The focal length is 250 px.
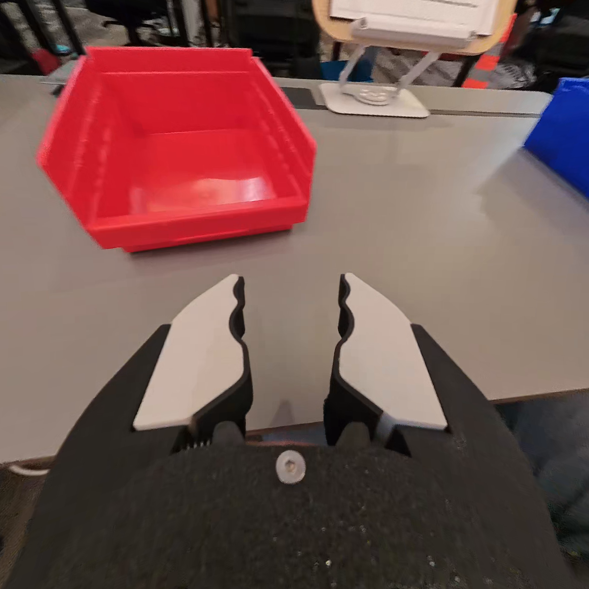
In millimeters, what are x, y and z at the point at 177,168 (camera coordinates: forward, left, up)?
(359, 169, 181)

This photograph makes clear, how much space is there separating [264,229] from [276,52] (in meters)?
1.756

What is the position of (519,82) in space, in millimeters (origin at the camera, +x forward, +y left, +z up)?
(2776, -2514, 2363)

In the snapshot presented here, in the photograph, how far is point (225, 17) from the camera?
4.396 ft

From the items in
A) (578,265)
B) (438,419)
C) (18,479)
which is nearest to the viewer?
(438,419)

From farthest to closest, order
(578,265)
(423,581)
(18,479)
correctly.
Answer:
(18,479), (578,265), (423,581)

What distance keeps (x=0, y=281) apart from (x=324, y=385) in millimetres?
318

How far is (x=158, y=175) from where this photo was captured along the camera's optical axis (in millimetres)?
347

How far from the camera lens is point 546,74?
2179 mm

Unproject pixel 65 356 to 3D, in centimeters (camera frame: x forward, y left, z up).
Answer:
(20.4, 18.7, -5.1)

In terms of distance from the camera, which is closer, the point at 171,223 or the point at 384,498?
the point at 384,498

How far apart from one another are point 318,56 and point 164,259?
5.950 ft

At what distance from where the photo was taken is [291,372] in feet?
0.690

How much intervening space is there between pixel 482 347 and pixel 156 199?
40.3cm

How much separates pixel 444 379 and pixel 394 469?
3.3cm

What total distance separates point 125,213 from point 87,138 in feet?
0.250

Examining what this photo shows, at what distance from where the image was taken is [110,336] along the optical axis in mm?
216

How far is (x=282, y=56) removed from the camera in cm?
145.6

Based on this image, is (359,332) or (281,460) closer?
(281,460)

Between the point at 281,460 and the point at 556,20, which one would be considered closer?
the point at 281,460

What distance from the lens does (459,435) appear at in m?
0.058

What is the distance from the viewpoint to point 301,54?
1.451 meters

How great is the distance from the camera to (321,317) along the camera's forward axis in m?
0.242
